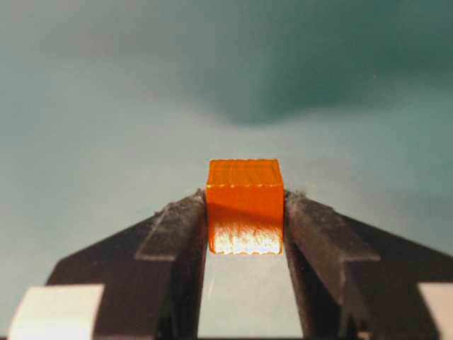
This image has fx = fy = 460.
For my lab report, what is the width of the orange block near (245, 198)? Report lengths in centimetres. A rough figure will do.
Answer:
2
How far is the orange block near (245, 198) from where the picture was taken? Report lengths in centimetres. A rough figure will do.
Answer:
13
